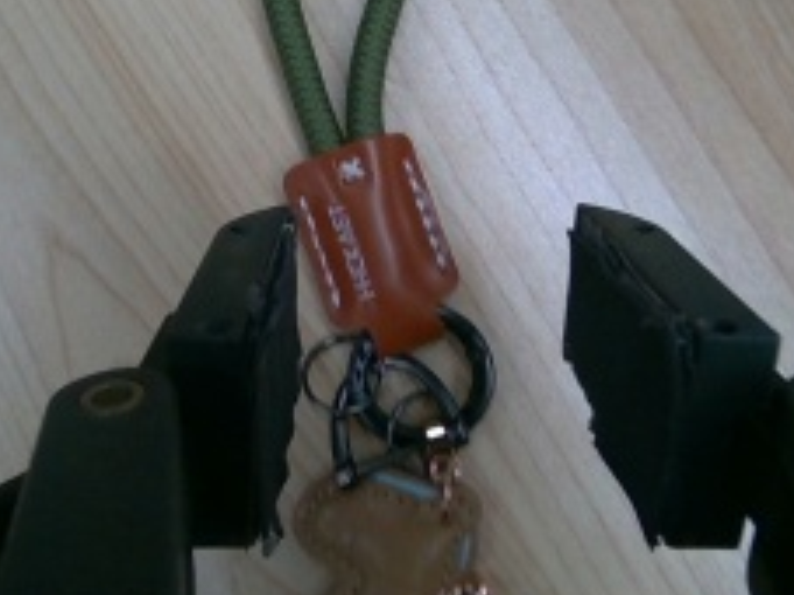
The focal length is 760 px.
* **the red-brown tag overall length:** 0.04 m
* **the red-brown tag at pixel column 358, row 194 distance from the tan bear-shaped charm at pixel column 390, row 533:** 0.06 m
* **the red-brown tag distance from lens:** 0.14 m
